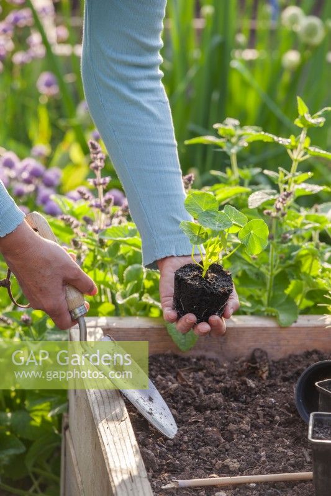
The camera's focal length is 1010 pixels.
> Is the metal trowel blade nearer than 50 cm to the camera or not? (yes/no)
no
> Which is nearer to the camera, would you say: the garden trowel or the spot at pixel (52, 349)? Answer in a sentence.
For the garden trowel versus the spot at pixel (52, 349), closer to the camera is the garden trowel.
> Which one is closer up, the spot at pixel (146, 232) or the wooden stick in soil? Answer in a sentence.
Comparing the spot at pixel (146, 232) and the wooden stick in soil, the smaller distance from the camera belongs to the wooden stick in soil.
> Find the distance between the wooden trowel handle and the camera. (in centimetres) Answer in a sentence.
Seen from the camera, the wooden trowel handle lies at a depth of 109.0 cm.
